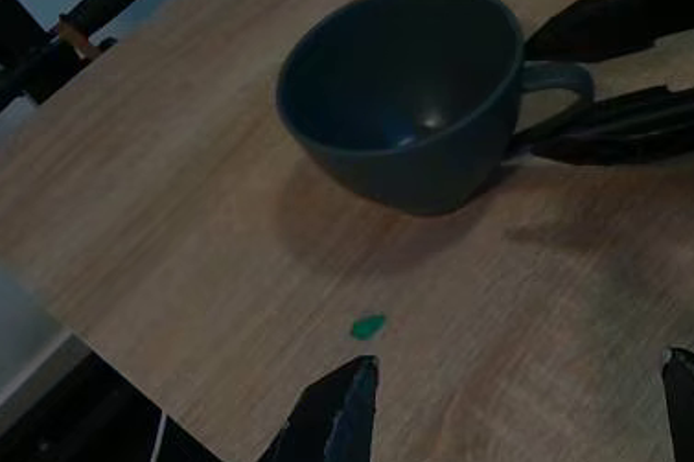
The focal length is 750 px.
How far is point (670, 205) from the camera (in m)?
0.30
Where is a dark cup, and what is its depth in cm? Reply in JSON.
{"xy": [402, 89], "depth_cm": 34.1}
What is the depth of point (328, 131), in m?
0.32
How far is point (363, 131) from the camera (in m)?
0.34
